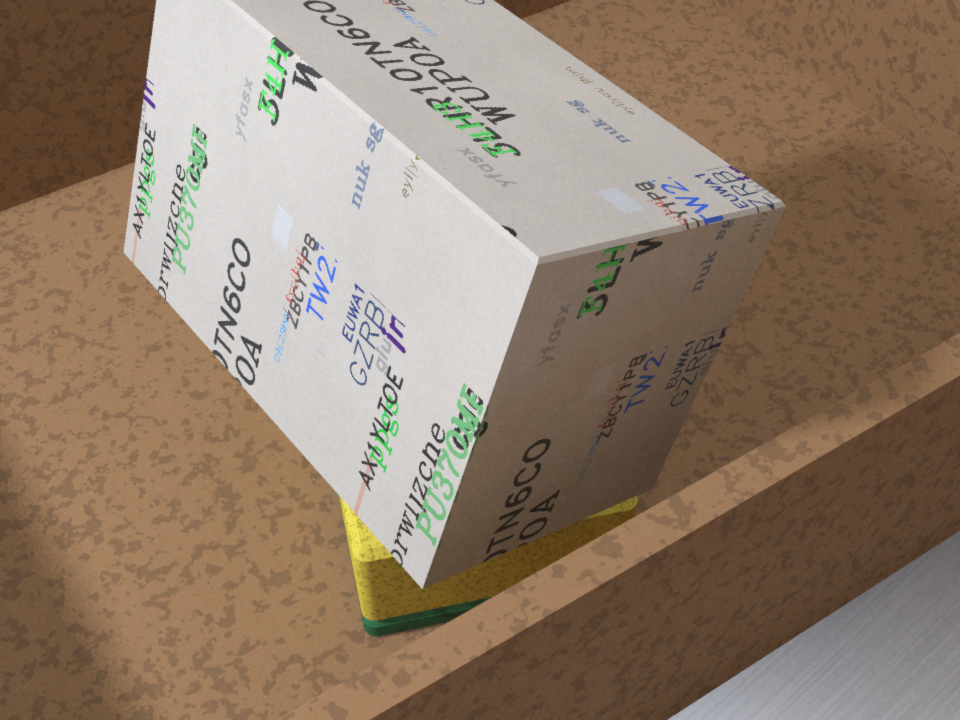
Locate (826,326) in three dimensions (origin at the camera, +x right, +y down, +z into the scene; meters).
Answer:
(0.099, -0.010, 0.364)

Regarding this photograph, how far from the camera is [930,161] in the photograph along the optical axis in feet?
1.361

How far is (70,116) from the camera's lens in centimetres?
39.5

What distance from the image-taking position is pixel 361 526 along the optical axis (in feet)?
0.907

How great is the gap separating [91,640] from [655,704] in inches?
5.15

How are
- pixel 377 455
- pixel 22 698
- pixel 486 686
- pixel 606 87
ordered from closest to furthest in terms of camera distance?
1. pixel 486 686
2. pixel 377 455
3. pixel 606 87
4. pixel 22 698

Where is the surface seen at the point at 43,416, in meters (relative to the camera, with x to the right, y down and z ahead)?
(-0.118, 0.015, 0.344)

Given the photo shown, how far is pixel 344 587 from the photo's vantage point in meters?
0.306

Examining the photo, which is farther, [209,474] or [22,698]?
[209,474]

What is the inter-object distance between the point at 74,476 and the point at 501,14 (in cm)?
16.1

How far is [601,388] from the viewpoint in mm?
238

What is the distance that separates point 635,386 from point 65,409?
0.571 feet

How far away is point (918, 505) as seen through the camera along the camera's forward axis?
28.9 cm

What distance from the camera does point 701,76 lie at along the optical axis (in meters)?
0.449

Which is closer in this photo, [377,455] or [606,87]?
[377,455]

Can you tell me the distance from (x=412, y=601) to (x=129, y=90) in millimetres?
204

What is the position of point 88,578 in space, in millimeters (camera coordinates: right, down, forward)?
(-95, 53, 308)

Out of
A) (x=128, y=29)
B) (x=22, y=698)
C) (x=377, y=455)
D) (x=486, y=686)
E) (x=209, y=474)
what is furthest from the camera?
(x=128, y=29)

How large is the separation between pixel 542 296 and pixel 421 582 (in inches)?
2.62

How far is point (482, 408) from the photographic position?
0.708 feet

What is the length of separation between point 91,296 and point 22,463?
0.063 metres

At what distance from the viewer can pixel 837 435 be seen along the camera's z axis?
0.243 meters

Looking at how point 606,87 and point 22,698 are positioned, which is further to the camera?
point 22,698
